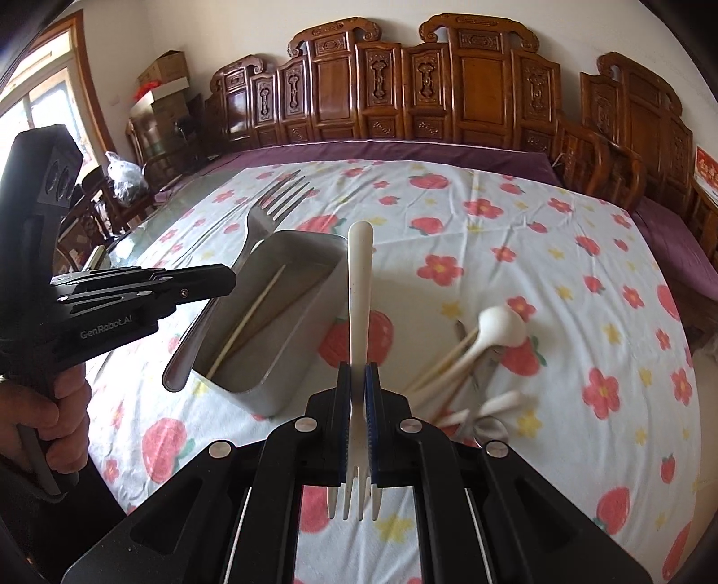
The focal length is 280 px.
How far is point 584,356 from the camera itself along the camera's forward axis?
21.7 cm

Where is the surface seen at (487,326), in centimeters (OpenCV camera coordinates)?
(12.4, 2.2, 24.4)

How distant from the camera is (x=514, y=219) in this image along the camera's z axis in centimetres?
38.6

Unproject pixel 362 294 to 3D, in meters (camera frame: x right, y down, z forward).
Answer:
(0.003, -0.004, 0.135)

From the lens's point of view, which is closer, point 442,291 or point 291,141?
point 442,291

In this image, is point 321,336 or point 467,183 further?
point 467,183

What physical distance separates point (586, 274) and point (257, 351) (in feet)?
1.447

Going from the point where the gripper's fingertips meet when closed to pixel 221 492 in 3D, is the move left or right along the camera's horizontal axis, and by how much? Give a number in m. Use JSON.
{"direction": "left", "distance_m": 0.036}

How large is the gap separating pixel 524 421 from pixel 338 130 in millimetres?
1410

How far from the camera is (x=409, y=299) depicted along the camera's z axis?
307mm

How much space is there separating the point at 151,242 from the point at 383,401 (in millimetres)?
739

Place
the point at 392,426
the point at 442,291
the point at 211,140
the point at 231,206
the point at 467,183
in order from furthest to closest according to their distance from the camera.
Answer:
the point at 211,140
the point at 231,206
the point at 467,183
the point at 442,291
the point at 392,426

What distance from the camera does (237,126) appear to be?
1395 millimetres

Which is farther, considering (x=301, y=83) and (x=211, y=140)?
(x=211, y=140)

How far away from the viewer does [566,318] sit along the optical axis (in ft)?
0.826

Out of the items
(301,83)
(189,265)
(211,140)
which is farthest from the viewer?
(211,140)

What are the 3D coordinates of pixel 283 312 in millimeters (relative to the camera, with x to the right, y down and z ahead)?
(-88, 11, 320)

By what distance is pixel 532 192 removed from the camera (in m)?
0.444

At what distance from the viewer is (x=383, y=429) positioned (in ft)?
0.261

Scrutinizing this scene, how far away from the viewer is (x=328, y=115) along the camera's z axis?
115.9 cm

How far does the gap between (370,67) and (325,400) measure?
4.604ft

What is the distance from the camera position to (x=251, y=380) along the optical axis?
26.4cm

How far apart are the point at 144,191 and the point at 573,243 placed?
2.127 meters

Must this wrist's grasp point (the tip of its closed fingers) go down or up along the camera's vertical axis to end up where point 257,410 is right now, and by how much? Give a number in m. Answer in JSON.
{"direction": "down", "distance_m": 0.058}

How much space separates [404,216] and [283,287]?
0.221 m

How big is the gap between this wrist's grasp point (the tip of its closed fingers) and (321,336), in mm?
156

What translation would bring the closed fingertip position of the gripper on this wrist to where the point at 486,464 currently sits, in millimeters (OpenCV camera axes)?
(34, 8, -69)
